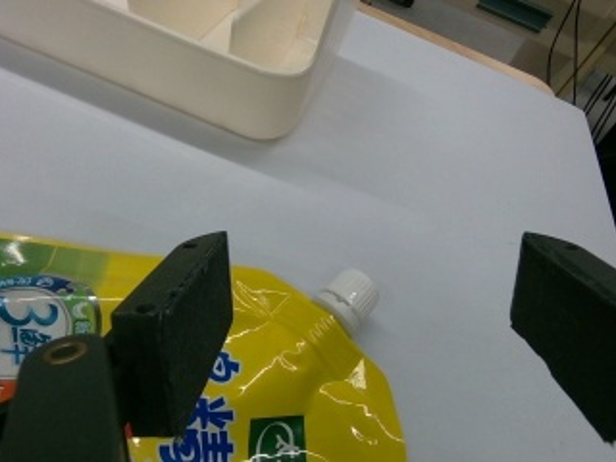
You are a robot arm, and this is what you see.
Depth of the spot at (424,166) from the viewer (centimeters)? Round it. About 25 centimeters from the camera.
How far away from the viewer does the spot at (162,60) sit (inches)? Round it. That's 8 inches.
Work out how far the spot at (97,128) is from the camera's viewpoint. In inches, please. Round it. I'd say 8 inches.
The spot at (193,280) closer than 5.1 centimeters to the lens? No
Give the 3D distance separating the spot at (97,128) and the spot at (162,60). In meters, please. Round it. approx 0.05 meters
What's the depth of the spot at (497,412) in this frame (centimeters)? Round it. The spot at (497,412) sits about 17 centimeters away.
